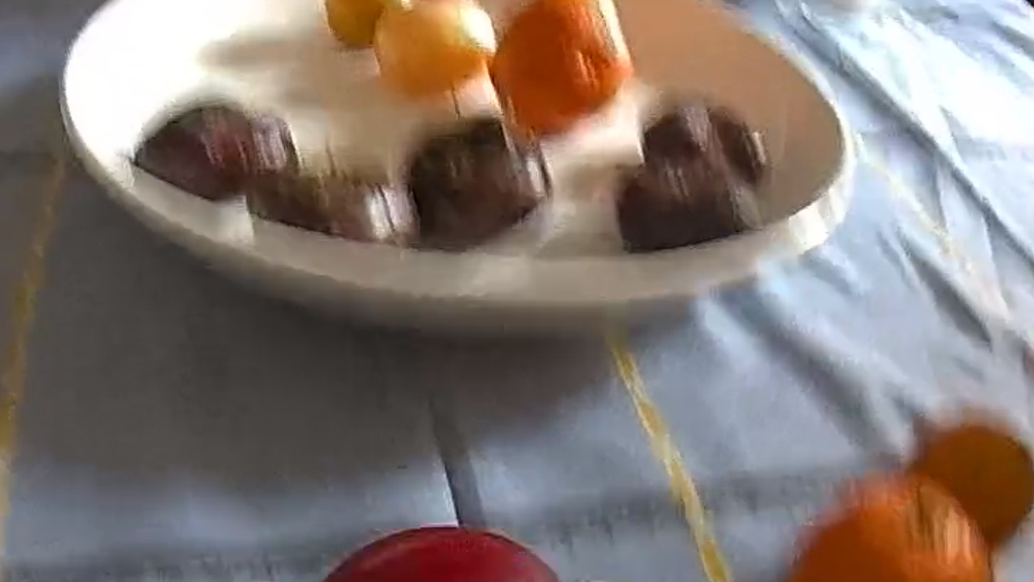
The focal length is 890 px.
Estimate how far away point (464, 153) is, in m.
0.228
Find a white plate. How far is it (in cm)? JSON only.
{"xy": [223, 26], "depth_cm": 32.0}
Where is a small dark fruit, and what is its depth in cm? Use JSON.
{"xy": [480, 183], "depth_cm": 22.6}
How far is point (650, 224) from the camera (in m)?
0.229
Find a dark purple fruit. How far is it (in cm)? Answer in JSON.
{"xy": [208, 150], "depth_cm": 23.2}
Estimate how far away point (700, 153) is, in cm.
25.5
